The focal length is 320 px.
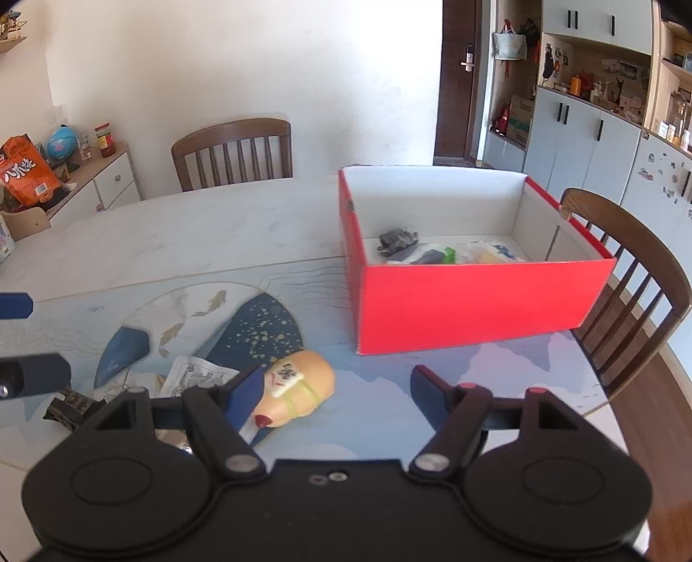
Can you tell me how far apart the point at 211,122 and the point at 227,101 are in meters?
0.105

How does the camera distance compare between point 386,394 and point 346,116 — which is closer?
point 386,394

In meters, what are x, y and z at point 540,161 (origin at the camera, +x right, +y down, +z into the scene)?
(1.503, -0.997, 1.895)

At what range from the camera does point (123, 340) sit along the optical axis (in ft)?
1.038

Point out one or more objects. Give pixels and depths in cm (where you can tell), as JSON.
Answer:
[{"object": "small dark wrapper", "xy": [69, 407]}, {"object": "pale marble-look table", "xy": [195, 234], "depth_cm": 47.9}, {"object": "red box", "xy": [476, 298], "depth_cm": 25.7}, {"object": "orange egg-shaped toy", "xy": [299, 385], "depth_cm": 23.2}, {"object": "blue fish-and-wave printed mat", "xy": [498, 359], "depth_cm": 29.3}]

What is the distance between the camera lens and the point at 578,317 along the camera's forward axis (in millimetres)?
298

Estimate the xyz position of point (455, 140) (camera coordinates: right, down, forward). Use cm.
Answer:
(115.6, -152.0, 275.1)

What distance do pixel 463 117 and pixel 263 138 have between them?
2386 mm

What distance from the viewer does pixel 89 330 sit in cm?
32.7

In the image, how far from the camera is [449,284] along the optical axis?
0.242 metres

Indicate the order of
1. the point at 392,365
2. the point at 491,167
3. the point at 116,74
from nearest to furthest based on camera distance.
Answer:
1. the point at 392,365
2. the point at 116,74
3. the point at 491,167

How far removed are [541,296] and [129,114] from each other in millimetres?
1406

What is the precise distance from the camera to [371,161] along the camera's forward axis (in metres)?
1.247

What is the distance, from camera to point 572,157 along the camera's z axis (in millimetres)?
1556

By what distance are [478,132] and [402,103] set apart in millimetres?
1975

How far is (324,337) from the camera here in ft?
1.056

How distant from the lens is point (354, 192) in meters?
0.398

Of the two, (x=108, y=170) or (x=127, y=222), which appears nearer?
(x=127, y=222)
